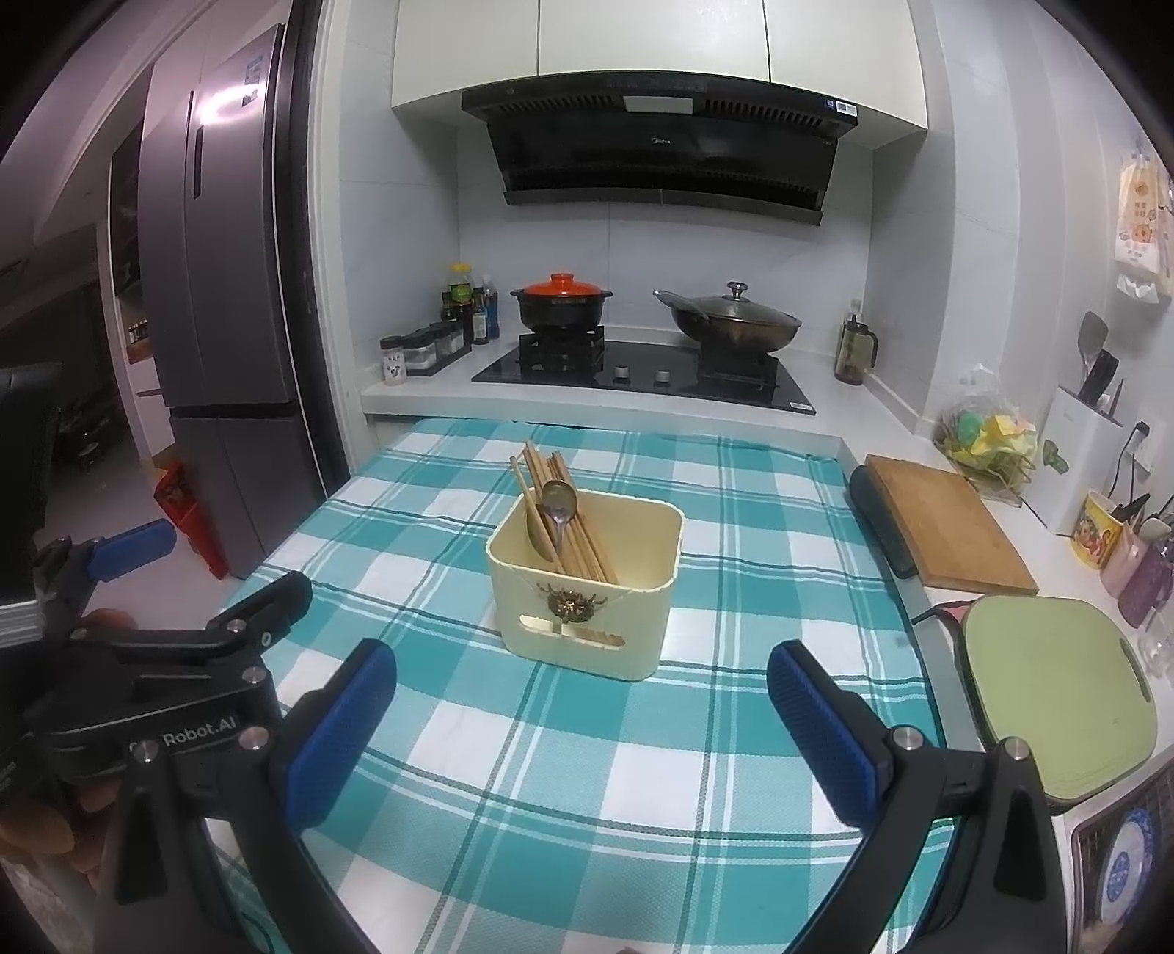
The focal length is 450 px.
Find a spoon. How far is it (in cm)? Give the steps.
Pixel: (560, 501)
Edge pixels: (559, 481), (559, 554)
Apparent span = 554 - 481 = 73 px
True span ≈ 7.1 cm
Depth = focal length * true span / apparent span = 450 * 7.1 / 73 = 43.8 cm
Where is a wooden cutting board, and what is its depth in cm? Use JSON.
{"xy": [955, 541], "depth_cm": 43.3}
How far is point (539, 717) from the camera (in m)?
0.37
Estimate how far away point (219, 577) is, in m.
1.48
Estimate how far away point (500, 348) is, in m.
1.21
